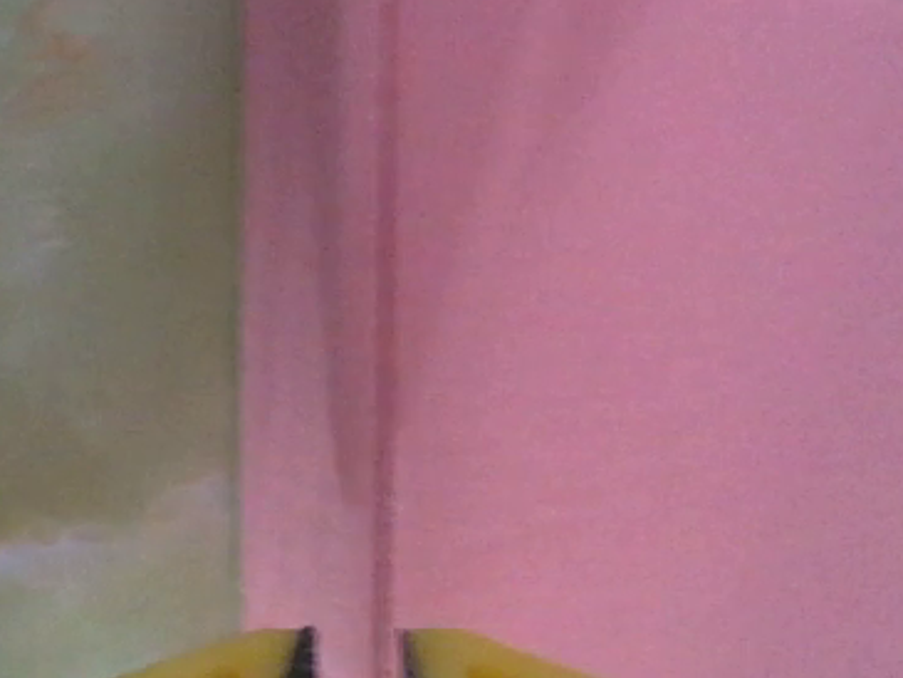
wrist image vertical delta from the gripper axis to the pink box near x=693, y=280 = up by 0.5 inches
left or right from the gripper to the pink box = right
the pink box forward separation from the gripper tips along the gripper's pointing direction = 1.9 inches
